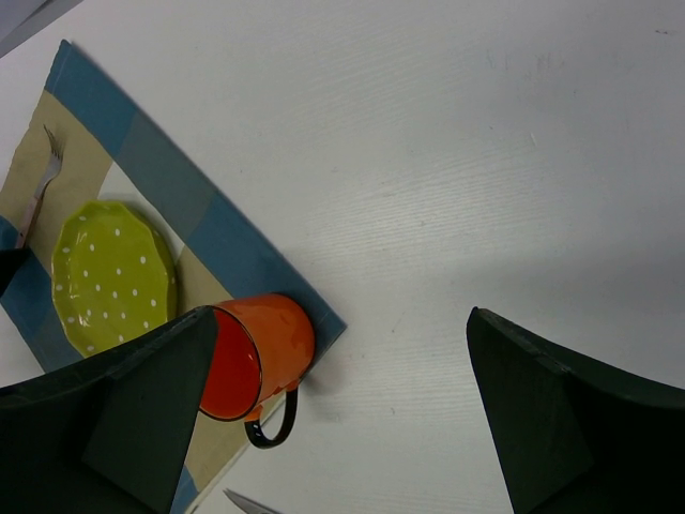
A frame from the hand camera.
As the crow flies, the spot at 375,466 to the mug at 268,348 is 0.150 metres.
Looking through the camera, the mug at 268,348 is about 0.308 metres away.
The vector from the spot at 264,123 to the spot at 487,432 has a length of 0.316 metres.
